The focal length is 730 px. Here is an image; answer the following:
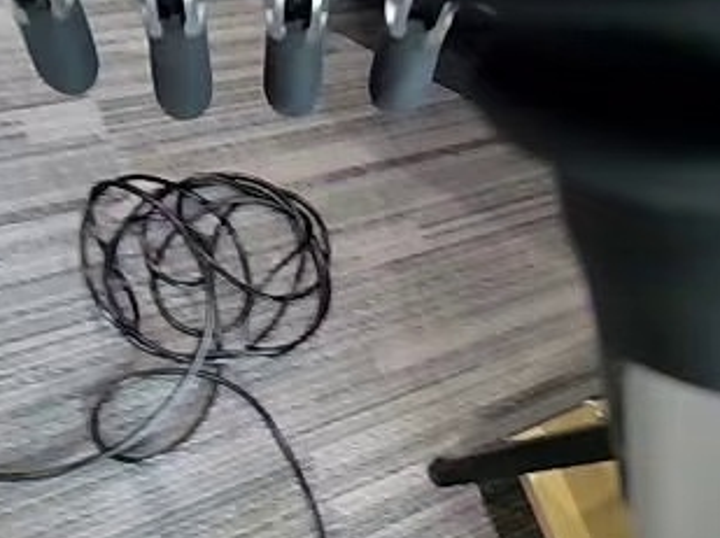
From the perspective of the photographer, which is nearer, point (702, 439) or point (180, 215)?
point (702, 439)

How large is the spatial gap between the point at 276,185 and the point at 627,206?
0.68 m

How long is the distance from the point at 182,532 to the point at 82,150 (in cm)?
35.8

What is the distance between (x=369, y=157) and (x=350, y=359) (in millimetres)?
230

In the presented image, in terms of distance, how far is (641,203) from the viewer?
0.245ft

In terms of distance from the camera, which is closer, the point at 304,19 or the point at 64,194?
the point at 304,19

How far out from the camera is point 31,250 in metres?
0.60

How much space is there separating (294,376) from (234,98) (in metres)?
0.29

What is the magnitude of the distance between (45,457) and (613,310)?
0.55 meters

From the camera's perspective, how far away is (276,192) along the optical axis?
0.73 m

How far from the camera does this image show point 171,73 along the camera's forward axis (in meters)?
0.17

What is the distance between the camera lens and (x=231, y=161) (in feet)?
2.37

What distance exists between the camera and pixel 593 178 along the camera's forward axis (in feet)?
0.25

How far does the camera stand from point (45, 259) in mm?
599

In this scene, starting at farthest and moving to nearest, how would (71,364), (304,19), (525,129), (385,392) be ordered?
(385,392), (71,364), (304,19), (525,129)

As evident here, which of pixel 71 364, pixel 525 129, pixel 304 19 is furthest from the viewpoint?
pixel 71 364

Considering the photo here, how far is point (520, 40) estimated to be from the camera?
0.07 m

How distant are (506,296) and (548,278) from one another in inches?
2.63

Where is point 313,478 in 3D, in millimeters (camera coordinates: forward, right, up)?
(644, -43, -191)

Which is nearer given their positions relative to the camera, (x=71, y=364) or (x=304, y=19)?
(x=304, y=19)

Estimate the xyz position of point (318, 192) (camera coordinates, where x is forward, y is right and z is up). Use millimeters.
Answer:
(757, -46, 79)

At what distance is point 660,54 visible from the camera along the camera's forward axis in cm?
6.7

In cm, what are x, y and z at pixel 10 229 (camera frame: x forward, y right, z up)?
(59.4, -30.2, 3.6)
